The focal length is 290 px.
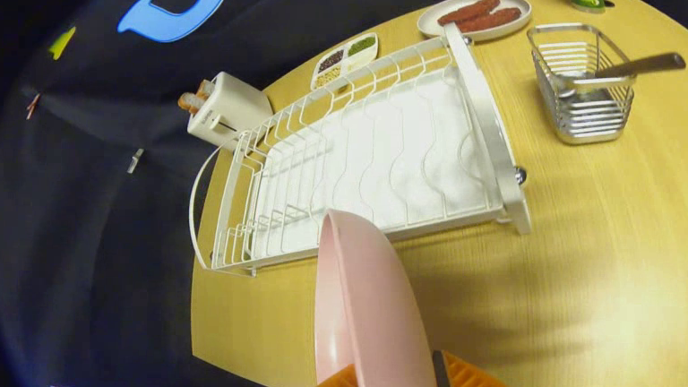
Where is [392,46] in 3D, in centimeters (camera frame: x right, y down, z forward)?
(7.0, -32.0, 48.2)

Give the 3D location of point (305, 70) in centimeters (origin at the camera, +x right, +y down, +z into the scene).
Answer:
(-11.0, -34.5, 65.8)

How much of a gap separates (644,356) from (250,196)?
0.581 m

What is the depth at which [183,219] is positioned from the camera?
0.901 metres

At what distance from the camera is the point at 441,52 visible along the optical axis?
0.380m

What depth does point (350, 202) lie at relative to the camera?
0.345 meters

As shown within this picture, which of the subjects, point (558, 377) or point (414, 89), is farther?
point (414, 89)

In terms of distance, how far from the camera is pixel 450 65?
1.122ft

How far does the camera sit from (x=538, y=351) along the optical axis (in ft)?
0.506

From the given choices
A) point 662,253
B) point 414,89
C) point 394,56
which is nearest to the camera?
point 662,253

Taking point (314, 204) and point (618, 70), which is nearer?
point (618, 70)

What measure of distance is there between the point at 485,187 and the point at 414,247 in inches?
3.73

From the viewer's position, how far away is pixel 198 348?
0.487 m

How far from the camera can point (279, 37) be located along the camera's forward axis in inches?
25.42

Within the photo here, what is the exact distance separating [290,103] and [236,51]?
29.9cm

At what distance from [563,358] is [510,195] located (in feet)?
0.513

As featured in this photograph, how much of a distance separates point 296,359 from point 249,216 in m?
0.273

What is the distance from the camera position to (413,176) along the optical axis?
0.996 feet

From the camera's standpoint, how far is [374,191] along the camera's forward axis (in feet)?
1.081

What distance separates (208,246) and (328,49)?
22.91 inches

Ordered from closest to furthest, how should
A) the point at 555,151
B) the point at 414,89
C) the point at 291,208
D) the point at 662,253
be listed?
the point at 662,253 → the point at 555,151 → the point at 414,89 → the point at 291,208

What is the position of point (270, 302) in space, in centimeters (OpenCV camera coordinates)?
(-11.1, 16.8, 38.0)

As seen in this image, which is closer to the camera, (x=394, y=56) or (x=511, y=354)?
(x=511, y=354)
